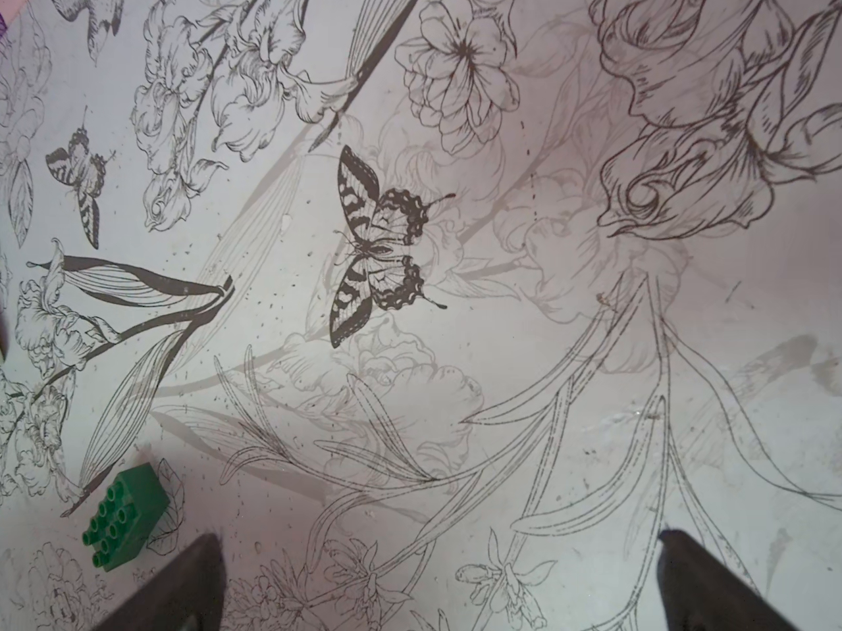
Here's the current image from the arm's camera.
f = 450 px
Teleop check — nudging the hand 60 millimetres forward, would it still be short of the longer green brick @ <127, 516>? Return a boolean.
true
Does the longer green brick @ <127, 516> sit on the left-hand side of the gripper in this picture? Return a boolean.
true
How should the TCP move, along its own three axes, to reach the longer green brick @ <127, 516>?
196 millimetres left, 144 millimetres down and 129 millimetres forward
